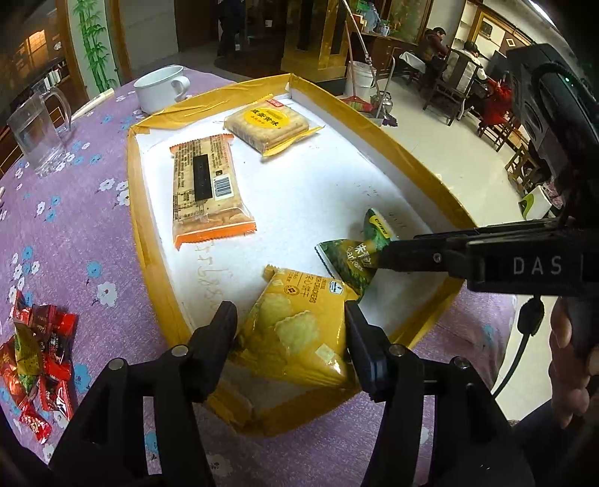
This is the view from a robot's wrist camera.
How much farther off is the square yellow biscuit pack at (268,126) than the yellow cracker packet at (300,337)? (in mm) Answer in a sentence.
My estimate is 132 millimetres.

For this image, determine the depth of the yellow-walled tray at (150,262). (in mm) Answer in a sentence.
It's 131 millimetres away.

I'm trying to tell which is farther from the camera, point (181,138) or the orange-wrapped biscuits at (206,187). Tell me briefly.
Farther: point (181,138)

Less than 85 millimetres between the lens and point (245,264)? Write 1 for yes and 0 for no.
0

Find the distance between point (471,172) and the camera. (in mm) Tell me briefly.
Depth: 1579 millimetres.

From the camera's point of view, which is nearer: point (419,347) or point (312,305)? Answer in a sentence.
Point (312,305) sits closer.

Distance of point (308,74) from camera < 700 millimetres? Write 1 for yes and 0 for no.
0

At what distance from the camera does point (150,98) appear? (in mm) Answer in a sentence.
Point (150,98) sits about 251 millimetres away.

